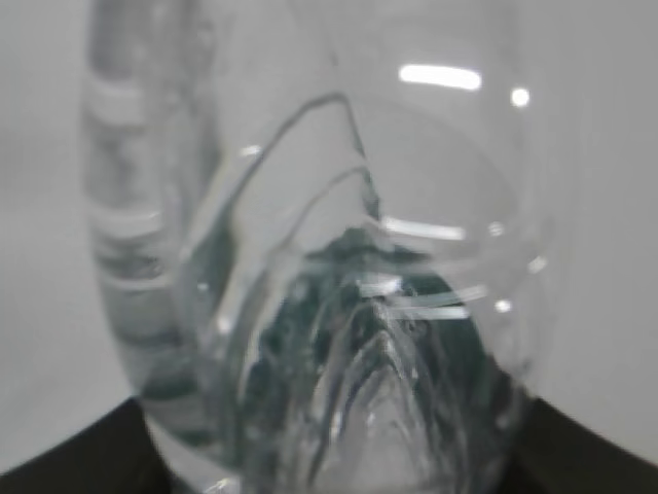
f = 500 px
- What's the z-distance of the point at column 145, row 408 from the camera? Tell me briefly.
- Maybe 0.08 metres.
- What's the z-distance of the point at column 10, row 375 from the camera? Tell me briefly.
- Maybe 0.16 metres.
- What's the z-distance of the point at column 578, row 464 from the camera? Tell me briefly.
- Maybe 0.06 metres.
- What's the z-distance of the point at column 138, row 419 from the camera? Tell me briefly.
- Maybe 0.08 metres.
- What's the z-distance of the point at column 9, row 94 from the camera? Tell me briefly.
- Maybe 0.18 metres.
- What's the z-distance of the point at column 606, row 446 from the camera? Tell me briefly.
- Maybe 0.07 metres.
